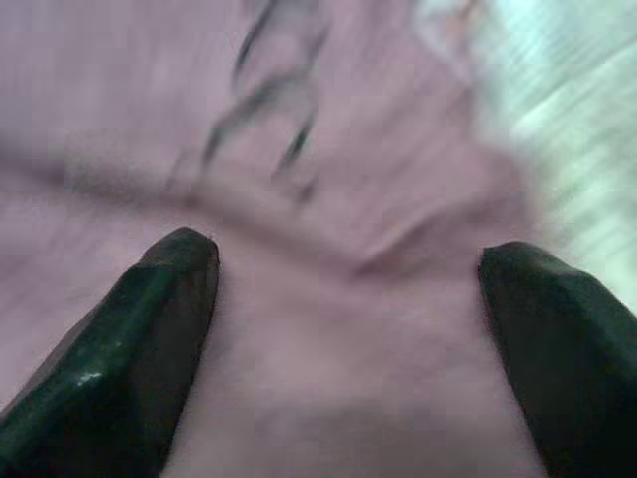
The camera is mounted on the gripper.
[request] Work out how far the point at (355,301) is from the camera's viewpoint. Tell me briefly.
[reply] Somewhere near 4 inches.
[request] how far away is the point at (117,81) from the camera in this shot
Tell me briefly.
[reply] 5 inches or so.
[request] Which has the larger distance to the camera, the point at (227,412) or the point at (280,160)? Tell me briefly.
[reply] The point at (280,160) lies farther out.
[request] Where along the depth axis is the point at (287,439), counting from the camera? Tell me briefly.
[reply] Around 3 inches.
[request] What's the z-distance of the point at (530,255) from the camera? Tell me briefly.
[reply] The depth is 3 inches.
[request] Camera-to-point at (470,370) range? Tell me briefly.
[reply] The depth is 4 inches.
